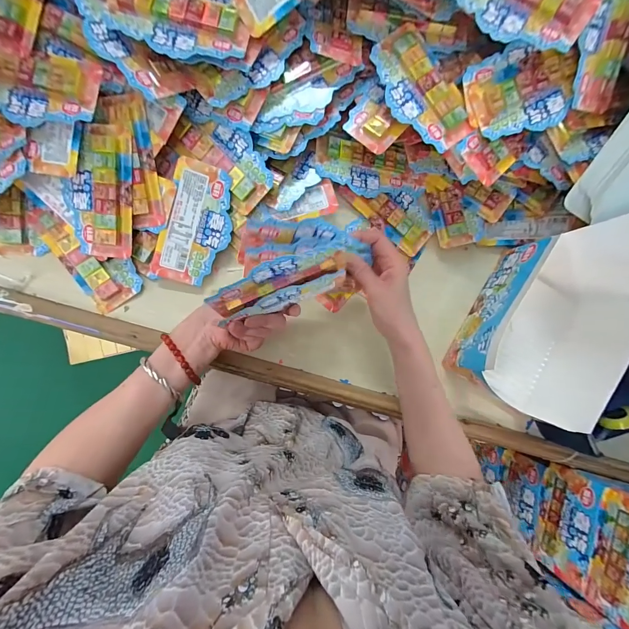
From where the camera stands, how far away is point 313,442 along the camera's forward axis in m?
0.398

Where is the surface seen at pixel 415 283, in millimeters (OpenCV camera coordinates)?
(158, -48, 506)

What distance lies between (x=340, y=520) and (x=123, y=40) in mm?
505

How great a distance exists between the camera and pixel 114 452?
12.24 inches

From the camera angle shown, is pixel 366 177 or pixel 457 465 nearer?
pixel 457 465

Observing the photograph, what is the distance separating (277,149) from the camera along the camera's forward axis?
1.317 feet

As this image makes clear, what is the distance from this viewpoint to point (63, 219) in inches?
15.00

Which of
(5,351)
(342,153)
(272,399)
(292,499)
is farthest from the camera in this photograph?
(5,351)

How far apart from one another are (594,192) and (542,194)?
71mm

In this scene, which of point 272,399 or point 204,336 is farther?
point 272,399

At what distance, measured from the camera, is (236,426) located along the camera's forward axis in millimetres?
400

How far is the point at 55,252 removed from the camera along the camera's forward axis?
39.1cm

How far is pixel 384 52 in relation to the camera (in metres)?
0.375

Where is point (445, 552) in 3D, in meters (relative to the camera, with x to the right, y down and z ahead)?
(0.109, 0.198, 0.268)

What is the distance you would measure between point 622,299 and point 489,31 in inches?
14.59

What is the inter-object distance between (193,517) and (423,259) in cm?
43.6

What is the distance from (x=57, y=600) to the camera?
168 millimetres

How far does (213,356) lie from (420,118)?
0.369 m

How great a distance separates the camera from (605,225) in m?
0.382

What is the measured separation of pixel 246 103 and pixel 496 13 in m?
0.278

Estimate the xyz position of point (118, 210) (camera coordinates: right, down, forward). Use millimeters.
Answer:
(-228, -120, 374)

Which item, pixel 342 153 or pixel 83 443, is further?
pixel 342 153

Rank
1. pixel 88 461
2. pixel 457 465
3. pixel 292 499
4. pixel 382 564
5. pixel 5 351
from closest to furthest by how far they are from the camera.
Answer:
pixel 382 564 → pixel 292 499 → pixel 88 461 → pixel 457 465 → pixel 5 351
